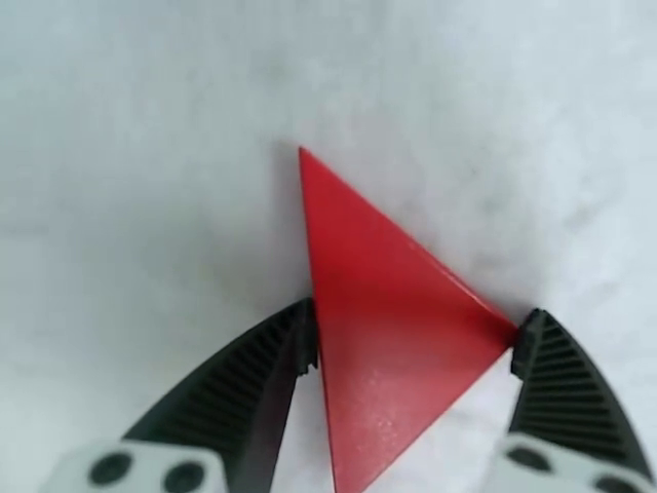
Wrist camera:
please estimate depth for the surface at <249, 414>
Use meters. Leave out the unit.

0.089

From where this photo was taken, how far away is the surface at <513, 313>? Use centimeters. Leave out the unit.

12.2

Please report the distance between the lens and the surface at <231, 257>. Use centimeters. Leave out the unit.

12.0

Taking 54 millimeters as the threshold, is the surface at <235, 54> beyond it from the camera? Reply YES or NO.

YES

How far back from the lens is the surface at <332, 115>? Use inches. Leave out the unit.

4.1

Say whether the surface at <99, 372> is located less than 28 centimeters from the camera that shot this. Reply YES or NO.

YES

